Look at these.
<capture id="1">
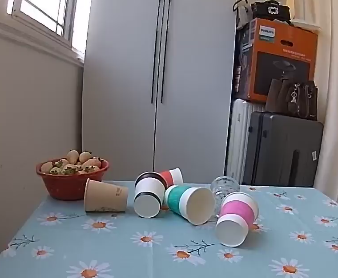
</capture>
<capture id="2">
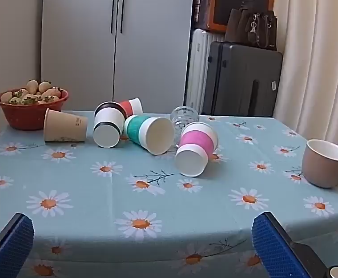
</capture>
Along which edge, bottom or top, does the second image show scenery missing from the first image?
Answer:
bottom
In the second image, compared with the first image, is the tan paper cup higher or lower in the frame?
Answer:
higher
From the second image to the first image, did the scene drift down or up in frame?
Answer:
down
